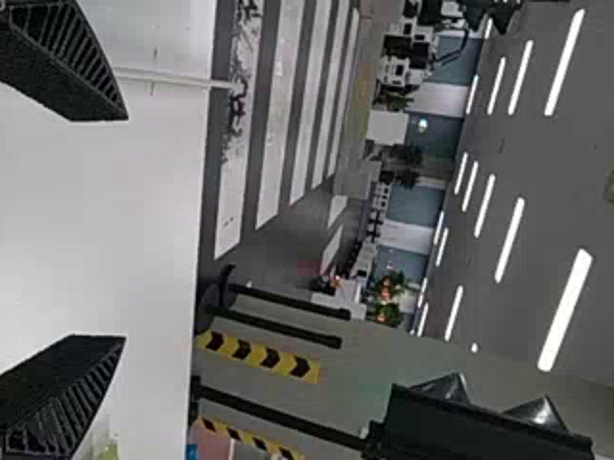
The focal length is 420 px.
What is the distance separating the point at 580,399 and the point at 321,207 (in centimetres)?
389.3

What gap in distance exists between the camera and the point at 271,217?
3.661 metres

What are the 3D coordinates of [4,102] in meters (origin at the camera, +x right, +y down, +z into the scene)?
(-0.224, -0.095, 0.289)

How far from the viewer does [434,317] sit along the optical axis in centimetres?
1085.6

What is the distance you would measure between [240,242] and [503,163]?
6111 mm

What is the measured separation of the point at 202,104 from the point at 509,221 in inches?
260.84

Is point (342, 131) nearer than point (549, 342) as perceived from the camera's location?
No

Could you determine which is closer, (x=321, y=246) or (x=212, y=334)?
(x=212, y=334)

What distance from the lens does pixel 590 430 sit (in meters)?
2.387

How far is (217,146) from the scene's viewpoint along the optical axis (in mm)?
2347

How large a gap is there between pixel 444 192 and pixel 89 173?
14.651 meters

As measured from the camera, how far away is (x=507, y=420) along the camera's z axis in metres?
1.614

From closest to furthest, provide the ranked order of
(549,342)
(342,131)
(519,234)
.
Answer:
(549,342), (519,234), (342,131)

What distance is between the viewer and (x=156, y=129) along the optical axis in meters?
0.479

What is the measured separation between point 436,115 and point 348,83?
875.2cm

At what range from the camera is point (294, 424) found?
5.504 ft

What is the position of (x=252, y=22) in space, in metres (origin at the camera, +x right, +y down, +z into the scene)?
(-0.326, -1.230, 2.419)

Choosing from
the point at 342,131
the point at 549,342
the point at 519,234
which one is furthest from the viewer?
the point at 342,131

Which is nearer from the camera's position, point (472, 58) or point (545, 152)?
point (545, 152)

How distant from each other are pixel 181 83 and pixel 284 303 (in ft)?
8.178

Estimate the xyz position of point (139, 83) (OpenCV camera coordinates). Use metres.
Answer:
(-0.181, -0.158, 0.432)

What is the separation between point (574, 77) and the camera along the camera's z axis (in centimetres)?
502.4

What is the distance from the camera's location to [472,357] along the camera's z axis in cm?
292.0
